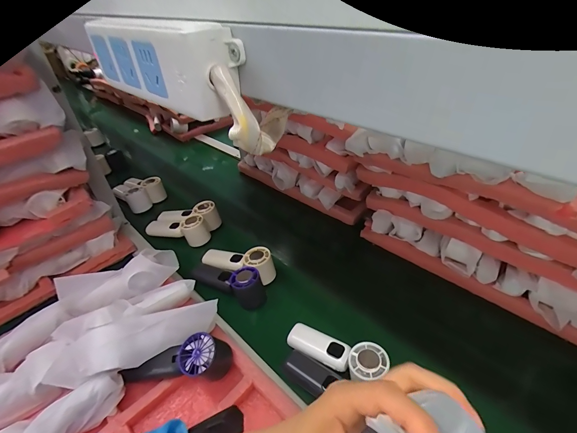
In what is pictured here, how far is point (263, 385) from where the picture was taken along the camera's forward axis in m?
0.39

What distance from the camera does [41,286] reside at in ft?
1.81

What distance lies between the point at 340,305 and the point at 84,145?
651mm

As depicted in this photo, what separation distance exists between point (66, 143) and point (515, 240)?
0.76 meters

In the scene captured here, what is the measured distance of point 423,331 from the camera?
2.255 ft

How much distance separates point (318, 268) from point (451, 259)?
350 mm

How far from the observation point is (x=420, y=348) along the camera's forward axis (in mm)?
692

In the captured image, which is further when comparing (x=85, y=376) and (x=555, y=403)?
(x=555, y=403)

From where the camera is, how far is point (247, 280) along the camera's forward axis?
1.685 feet

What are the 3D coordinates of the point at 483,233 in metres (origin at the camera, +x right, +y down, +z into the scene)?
(0.341, 0.030, 0.513)

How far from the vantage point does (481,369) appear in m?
0.61

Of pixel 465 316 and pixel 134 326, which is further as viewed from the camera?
pixel 465 316

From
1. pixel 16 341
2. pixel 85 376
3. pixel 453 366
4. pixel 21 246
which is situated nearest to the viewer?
pixel 85 376

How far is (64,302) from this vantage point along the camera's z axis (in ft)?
1.52

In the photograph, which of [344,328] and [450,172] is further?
[344,328]

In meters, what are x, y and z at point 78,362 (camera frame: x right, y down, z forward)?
(-0.257, 0.178, 0.359)

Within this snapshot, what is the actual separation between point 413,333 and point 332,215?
0.34 m

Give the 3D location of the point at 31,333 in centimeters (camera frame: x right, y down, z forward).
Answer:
(-37.8, 17.1, 43.2)

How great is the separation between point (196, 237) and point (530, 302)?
2.096 feet

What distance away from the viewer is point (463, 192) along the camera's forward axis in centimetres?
47.8

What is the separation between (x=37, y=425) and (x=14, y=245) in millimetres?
311

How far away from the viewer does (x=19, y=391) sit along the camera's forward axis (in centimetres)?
37.1

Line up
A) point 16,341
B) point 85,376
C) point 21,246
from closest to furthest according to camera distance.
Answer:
point 85,376
point 16,341
point 21,246
